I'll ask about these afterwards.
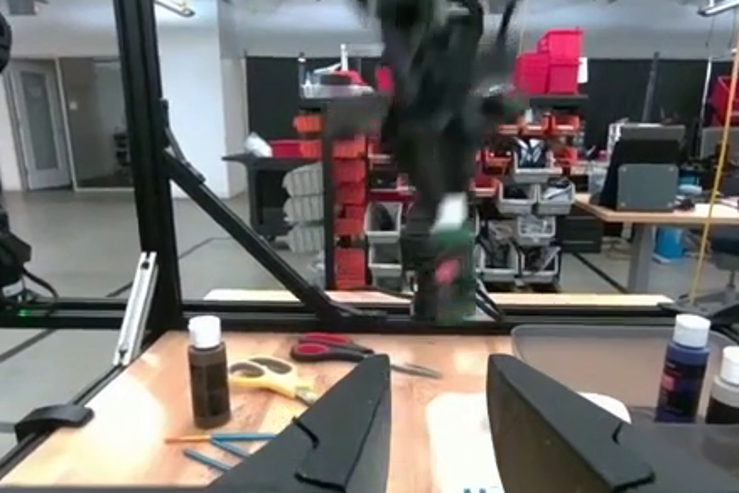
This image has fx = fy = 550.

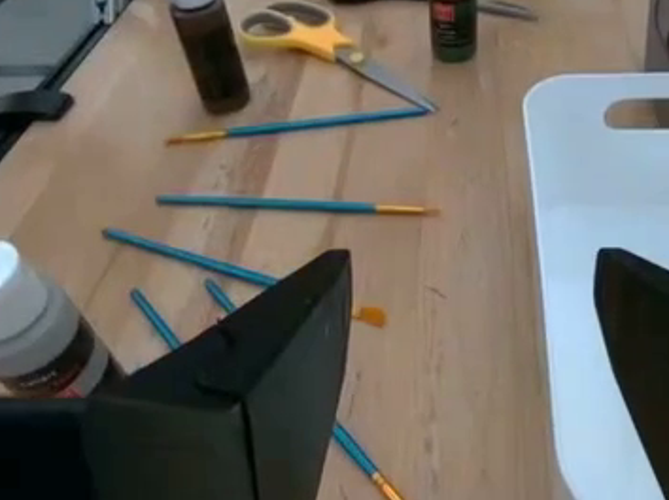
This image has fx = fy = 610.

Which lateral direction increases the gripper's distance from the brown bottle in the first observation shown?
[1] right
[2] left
[1] right
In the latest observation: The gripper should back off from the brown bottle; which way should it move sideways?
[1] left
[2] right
[2] right
